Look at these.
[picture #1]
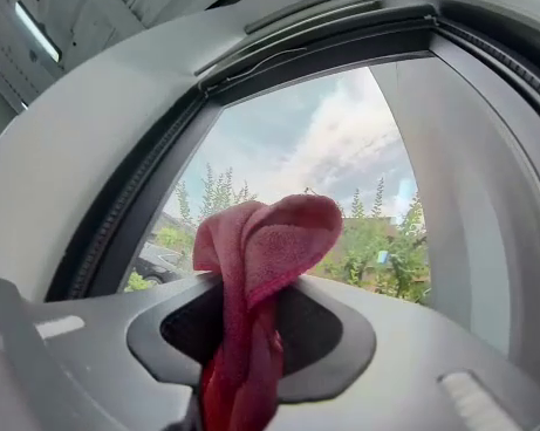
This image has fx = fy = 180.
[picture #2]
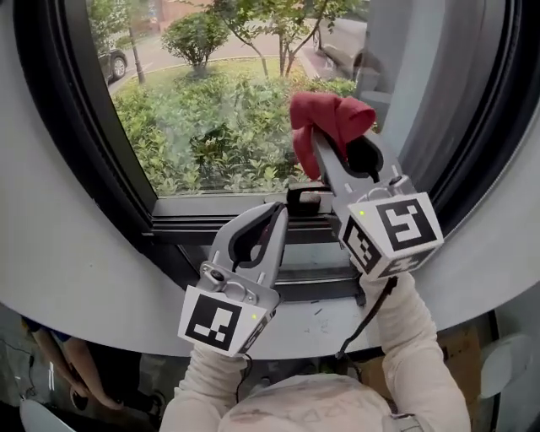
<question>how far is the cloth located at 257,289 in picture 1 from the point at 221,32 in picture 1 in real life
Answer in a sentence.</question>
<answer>They're about 995 millimeters apart.</answer>
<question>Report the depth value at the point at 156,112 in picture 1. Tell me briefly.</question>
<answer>Approximately 369 millimeters.</answer>
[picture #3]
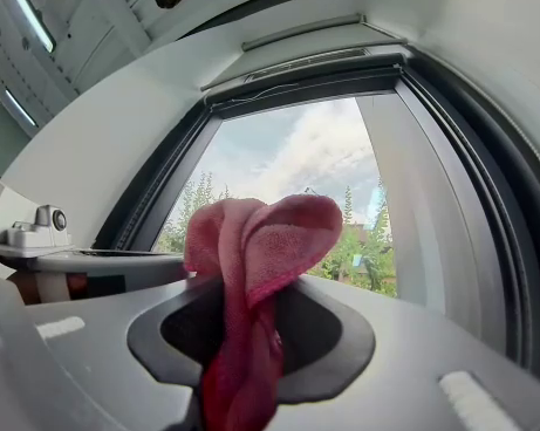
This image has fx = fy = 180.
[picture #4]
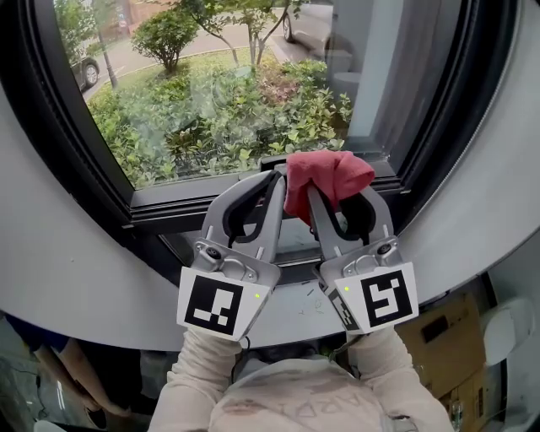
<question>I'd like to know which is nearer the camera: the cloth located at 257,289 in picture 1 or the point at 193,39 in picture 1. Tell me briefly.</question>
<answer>Going with the cloth located at 257,289 in picture 1.</answer>
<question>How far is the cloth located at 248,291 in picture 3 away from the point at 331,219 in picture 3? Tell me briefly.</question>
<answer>Approximately 56 millimeters.</answer>
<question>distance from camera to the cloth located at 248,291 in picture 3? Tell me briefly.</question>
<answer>92 millimeters from the camera.</answer>
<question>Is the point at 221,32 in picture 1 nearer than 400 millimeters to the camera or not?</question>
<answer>No</answer>
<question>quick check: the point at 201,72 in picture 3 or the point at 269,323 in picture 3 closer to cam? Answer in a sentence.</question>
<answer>The point at 269,323 in picture 3 is nearer the lens.</answer>
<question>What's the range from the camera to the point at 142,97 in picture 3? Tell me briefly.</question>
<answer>Roughly 353 millimeters.</answer>
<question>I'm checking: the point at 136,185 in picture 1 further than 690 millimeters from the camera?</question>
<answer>No</answer>
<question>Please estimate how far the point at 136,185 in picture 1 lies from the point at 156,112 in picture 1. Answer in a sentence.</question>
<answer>The distance is about 218 millimeters.</answer>
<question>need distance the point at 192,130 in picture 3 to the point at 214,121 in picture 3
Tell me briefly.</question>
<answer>Straight line: 134 millimeters.</answer>
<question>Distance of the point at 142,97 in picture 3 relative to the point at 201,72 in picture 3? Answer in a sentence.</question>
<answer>My estimate is 324 millimeters.</answer>
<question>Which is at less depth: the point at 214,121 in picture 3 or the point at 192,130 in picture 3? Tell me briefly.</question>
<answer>The point at 192,130 in picture 3.</answer>
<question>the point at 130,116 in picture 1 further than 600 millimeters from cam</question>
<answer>No</answer>
